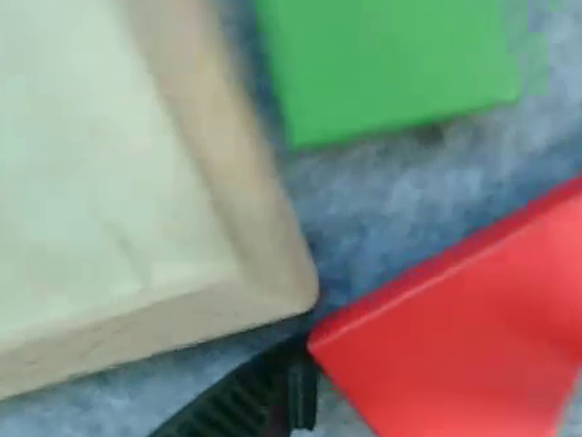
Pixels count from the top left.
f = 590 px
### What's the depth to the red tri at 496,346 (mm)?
95

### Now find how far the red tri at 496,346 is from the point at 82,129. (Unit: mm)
78

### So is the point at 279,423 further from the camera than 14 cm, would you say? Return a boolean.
false

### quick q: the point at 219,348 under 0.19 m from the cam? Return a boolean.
true

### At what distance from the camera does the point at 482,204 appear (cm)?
10.0

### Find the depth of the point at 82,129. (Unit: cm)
10.3

